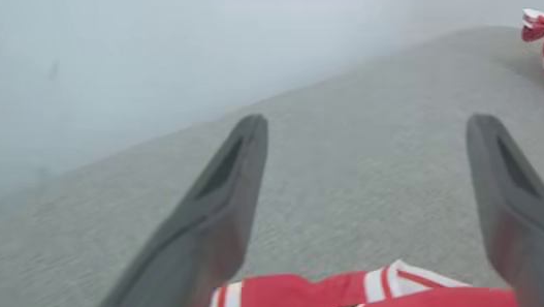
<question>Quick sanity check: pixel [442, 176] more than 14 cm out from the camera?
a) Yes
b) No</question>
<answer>a</answer>
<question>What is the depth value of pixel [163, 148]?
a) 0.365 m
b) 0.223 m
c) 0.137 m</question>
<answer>a</answer>
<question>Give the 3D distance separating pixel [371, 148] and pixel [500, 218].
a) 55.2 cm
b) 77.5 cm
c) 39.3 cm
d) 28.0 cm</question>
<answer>d</answer>
